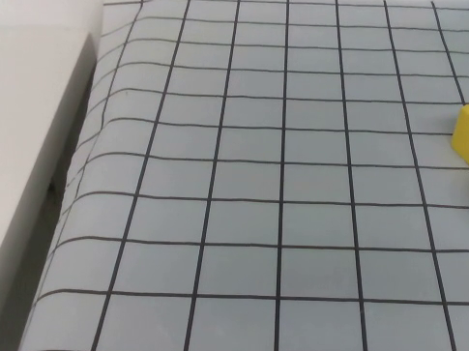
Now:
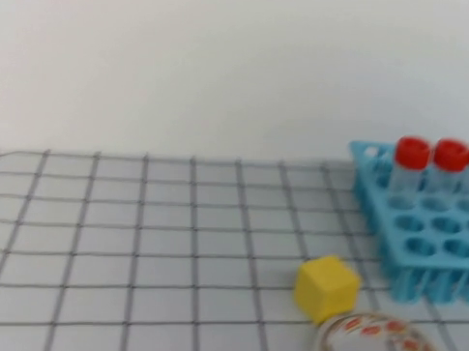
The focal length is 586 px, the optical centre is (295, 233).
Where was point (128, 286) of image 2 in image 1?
[281, 128]
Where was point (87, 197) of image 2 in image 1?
[233, 41]
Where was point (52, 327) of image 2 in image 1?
[214, 163]
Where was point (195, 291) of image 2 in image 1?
[347, 134]
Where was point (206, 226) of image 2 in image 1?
[355, 70]
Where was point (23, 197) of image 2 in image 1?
[173, 41]
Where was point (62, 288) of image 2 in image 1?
[219, 128]
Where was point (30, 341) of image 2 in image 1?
[195, 175]
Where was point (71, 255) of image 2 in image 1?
[223, 98]
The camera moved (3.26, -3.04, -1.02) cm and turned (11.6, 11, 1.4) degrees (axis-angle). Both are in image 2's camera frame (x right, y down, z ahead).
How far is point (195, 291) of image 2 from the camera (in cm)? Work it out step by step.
In image 1: (347, 134)
Lens distortion: small
With the camera's turn undone = (347, 134) rotated by (-11.6, -11, -1.4) degrees = (233, 254)
Parallax in x = 233 - 195 = 38 px
Pixels from centre = 233 - 295 = -62 px
Depth = (focal length × move right - pixels from centre × move ahead) / parallax = (586 × 3.26 - (-62) × (-1.02)) / 38 = (1910.36 - 63.24) / 38 = 1847.12 / 38 = 48.6 cm
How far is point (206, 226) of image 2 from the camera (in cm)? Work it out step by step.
In image 1: (355, 70)
Lens distortion: small
With the camera's turn undone = (355, 70) rotated by (-11.6, -11, -1.4) degrees = (239, 193)
Parallax in x = 239 - 206 = 33 px
Pixels from centre = 239 - 295 = -56 px
Depth = (focal length × move right - pixels from centre × move ahead) / parallax = (586 × 3.26 - (-56) × (-1.02)) / 33 = (1910.36 - 57.12) / 33 = 1853.24 / 33 = 56.2 cm
